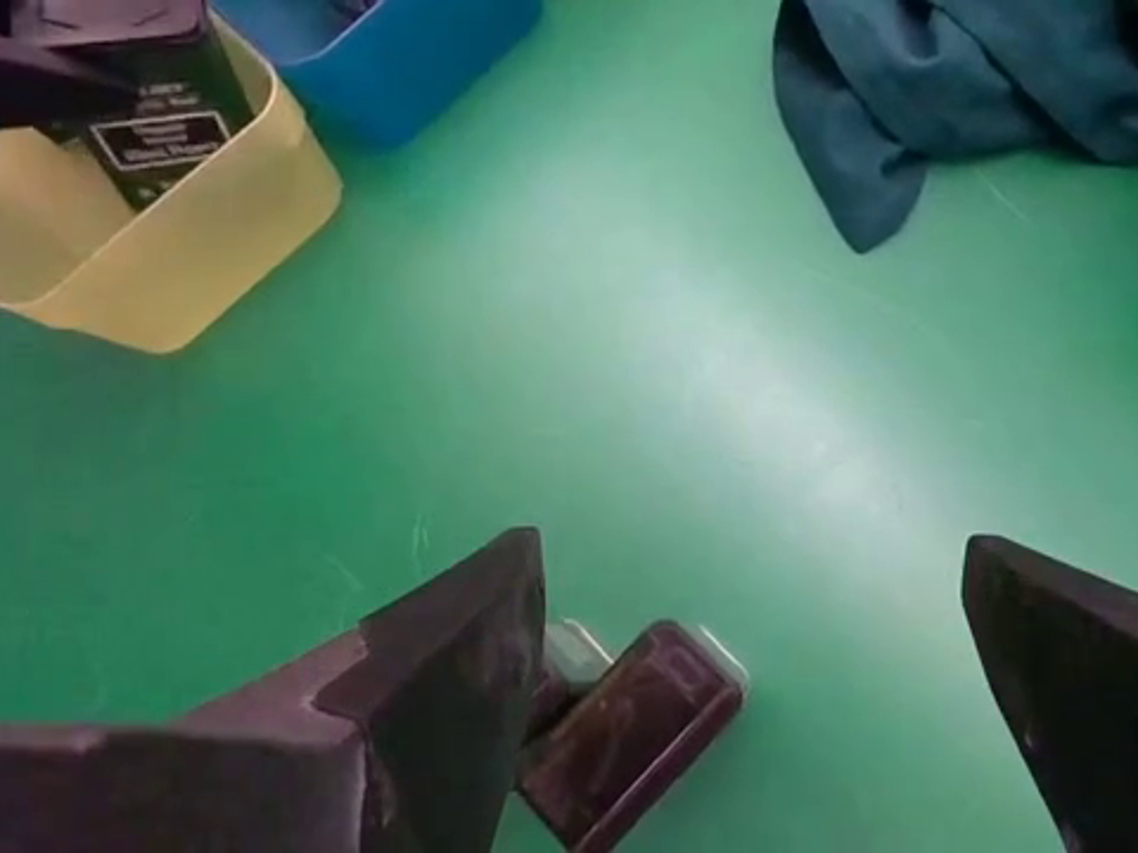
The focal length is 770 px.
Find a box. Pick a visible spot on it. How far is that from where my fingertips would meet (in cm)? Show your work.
Where the fingertips would meet: at (757, 563), depth ≈ 10.9 cm
Box: at (634, 721), depth ≈ 19.3 cm
Forward = object depth - fingertip depth = 19.3 - 10.9 = 8.4 cm
Right of the fingertips ≈ -2.3 cm
Down from the fingertips ≈ 5.4 cm
Total distance = sqrt(forward^2 + right^2 + down^2) = sqrt(8.4^2 + (-2.3)^2 + 5.4^2) = 10.2 cm
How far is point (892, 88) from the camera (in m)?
0.295
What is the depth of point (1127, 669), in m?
0.074
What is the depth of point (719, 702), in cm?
19.3
